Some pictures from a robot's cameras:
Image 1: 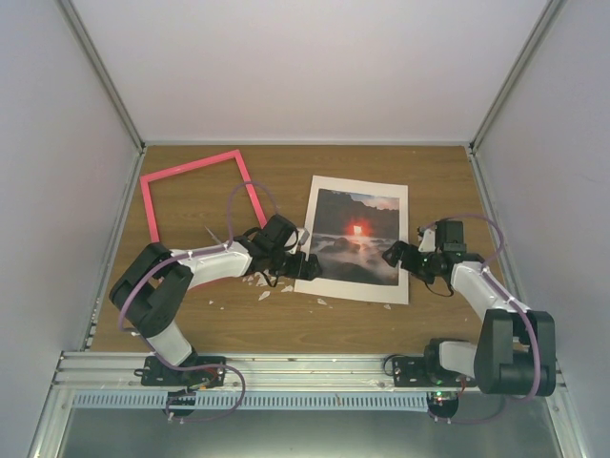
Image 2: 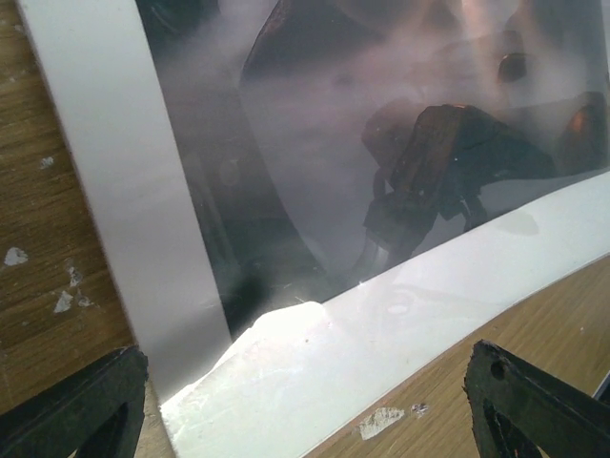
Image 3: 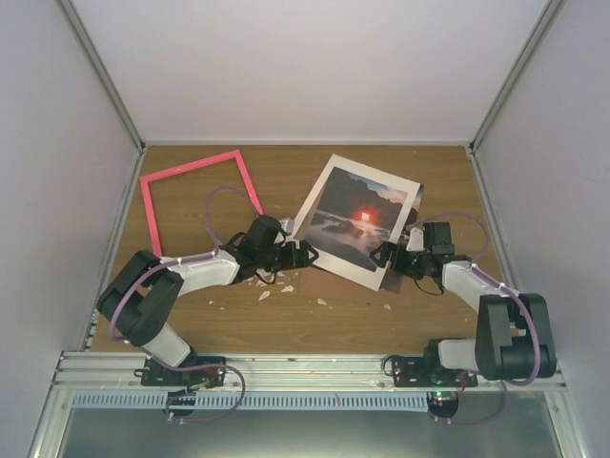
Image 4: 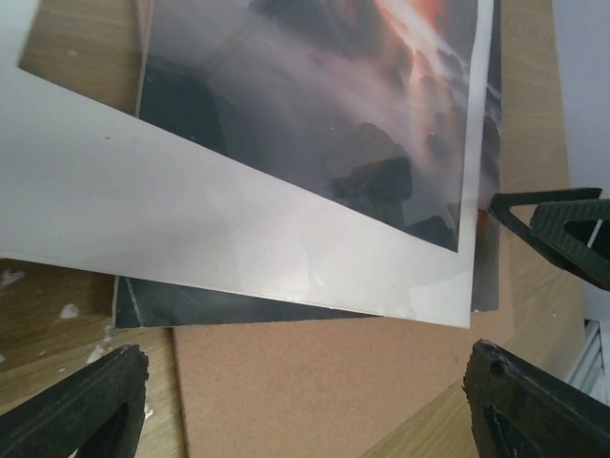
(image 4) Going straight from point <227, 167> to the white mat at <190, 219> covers 0.025 m.
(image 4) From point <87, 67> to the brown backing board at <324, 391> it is 0.159 m.
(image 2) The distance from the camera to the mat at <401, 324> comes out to 0.162 m.
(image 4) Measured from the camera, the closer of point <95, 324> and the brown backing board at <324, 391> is point <95, 324>.
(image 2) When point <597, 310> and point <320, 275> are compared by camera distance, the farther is point <597, 310>.
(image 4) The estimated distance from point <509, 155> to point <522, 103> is 0.075 m.
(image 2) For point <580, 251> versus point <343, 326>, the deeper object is point <580, 251>.
